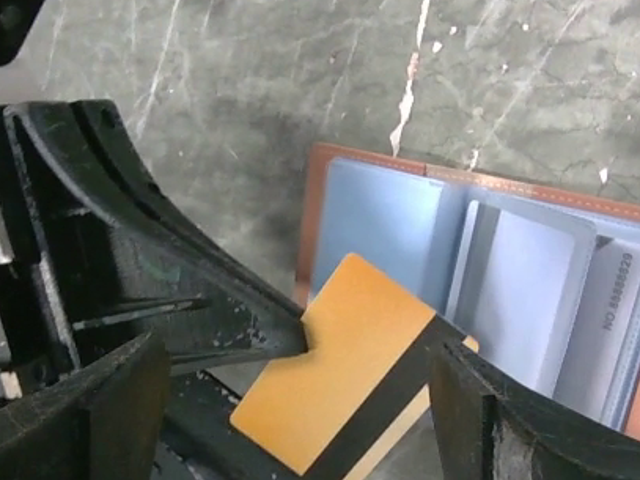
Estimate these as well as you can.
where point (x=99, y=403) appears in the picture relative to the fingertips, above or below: Below.
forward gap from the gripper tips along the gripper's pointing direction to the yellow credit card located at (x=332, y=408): 2.1 cm.
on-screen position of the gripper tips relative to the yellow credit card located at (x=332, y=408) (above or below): Above.
